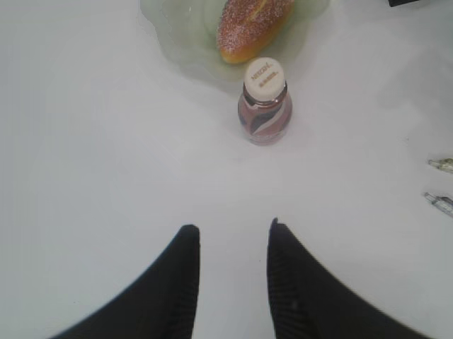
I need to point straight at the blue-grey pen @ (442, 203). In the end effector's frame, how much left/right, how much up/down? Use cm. Right 23.9 cm, then down 11.7 cm
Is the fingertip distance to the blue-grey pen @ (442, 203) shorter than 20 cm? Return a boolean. False
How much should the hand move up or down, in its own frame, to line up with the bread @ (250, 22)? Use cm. Up 7.3 cm
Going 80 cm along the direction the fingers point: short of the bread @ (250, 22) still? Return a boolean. False
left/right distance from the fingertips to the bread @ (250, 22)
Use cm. Right 2.2 cm
